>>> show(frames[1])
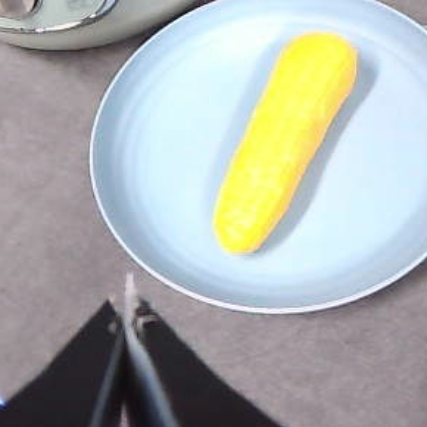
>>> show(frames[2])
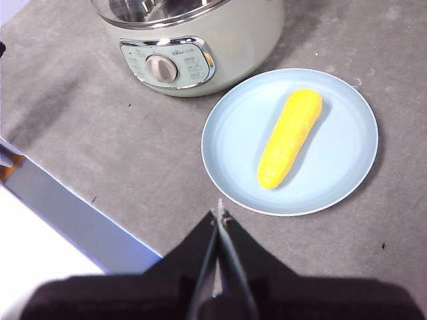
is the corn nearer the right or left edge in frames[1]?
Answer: right
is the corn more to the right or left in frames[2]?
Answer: right
